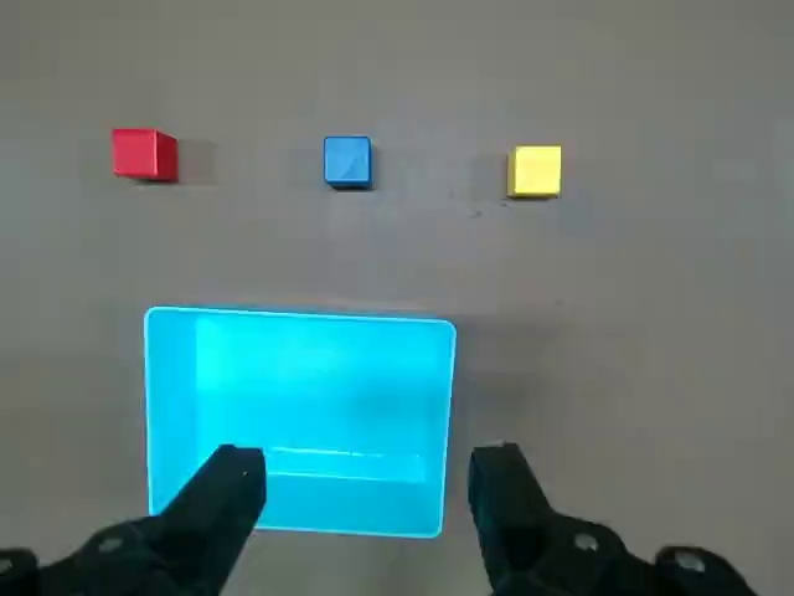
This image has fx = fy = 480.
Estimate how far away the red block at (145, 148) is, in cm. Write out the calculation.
Real size ≈ 5.5 cm
Endpoints: (145, 128), (145, 180)
Apparent size = 180 − 128 = 52 px
Depth = focal length × real size / apparent size = 480 × 5.5 / 52 = 50.8 cm
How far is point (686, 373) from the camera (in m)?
0.596
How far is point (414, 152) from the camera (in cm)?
56.0
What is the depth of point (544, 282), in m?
0.581
